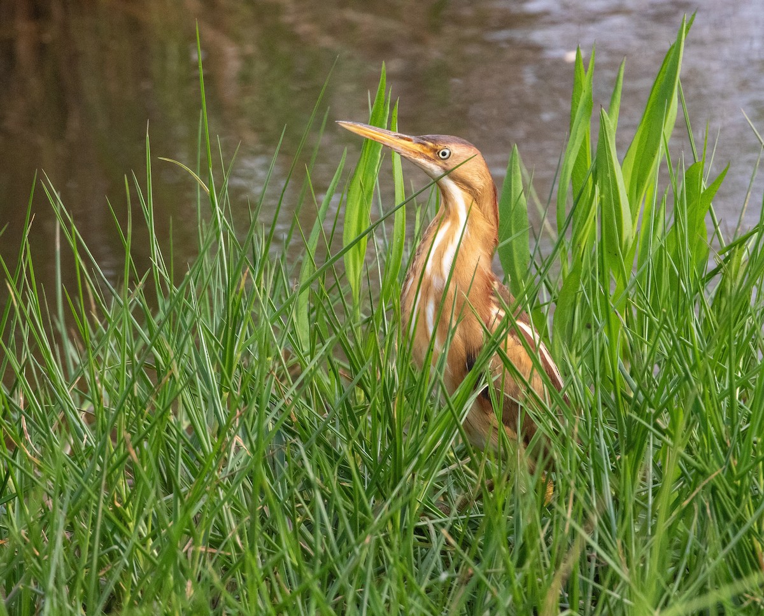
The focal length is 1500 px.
> the depth at the broad green leaf at <363, 195>? In centimetres, please. A rough figure will do. Don't use digits.
Seventy-seven centimetres.
> Can you tell how far the bird at <469, 294> is from the camera? In centimetres, please. A rough figure will do. Don't use digits.
Seventy-four centimetres.
